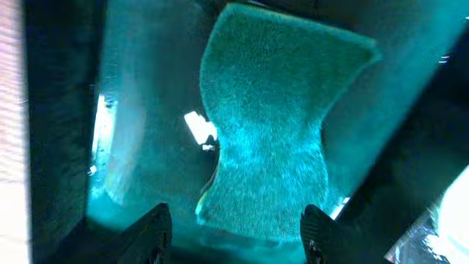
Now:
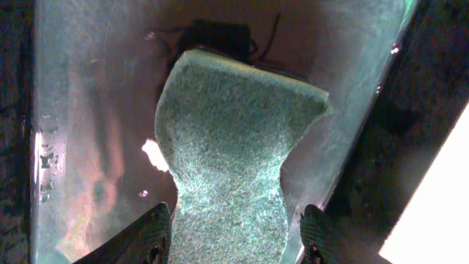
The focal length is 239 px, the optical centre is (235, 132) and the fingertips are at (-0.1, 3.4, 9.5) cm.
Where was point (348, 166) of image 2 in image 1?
[395, 139]
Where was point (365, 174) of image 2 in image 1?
[415, 146]
